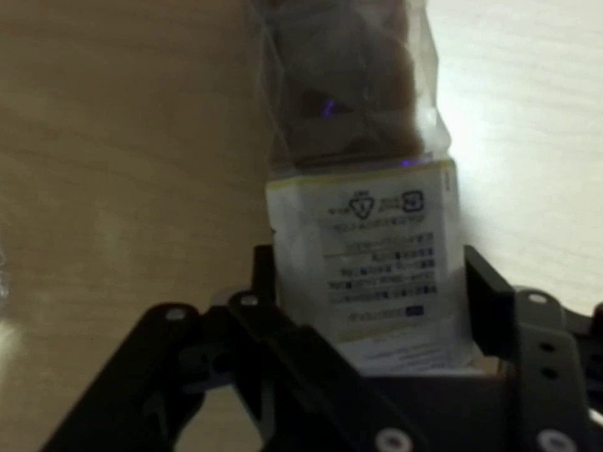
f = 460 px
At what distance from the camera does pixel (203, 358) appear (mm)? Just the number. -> 113
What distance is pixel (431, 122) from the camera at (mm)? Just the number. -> 140
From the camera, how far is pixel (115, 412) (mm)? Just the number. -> 82
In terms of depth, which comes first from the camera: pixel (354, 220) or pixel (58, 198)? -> pixel (354, 220)
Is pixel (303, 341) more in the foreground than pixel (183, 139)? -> yes
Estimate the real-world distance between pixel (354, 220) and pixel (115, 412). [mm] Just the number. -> 82
